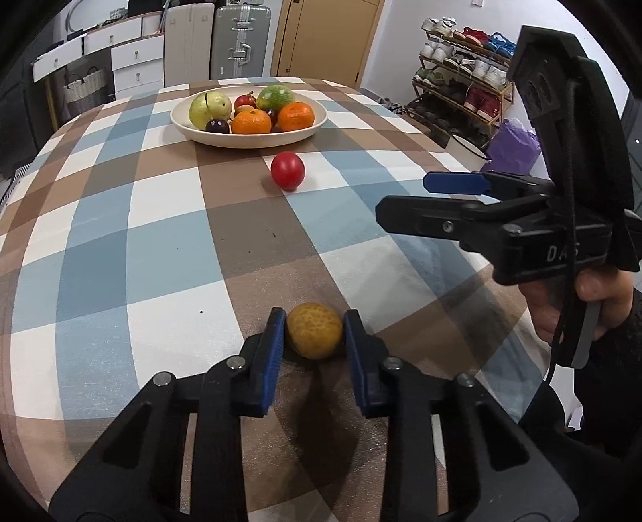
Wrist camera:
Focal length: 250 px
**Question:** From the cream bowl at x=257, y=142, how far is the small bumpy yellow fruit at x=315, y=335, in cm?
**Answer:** 23.4 centimeters.

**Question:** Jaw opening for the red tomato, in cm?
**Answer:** 3.6 centimeters.

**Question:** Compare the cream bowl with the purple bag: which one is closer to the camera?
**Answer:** The cream bowl.

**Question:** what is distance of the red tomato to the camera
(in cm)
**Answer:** 23.4 centimeters.

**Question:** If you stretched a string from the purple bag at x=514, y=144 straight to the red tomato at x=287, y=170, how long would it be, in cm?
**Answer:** 166.3 centimeters.

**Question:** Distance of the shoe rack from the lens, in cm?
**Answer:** 134.7 centimeters.

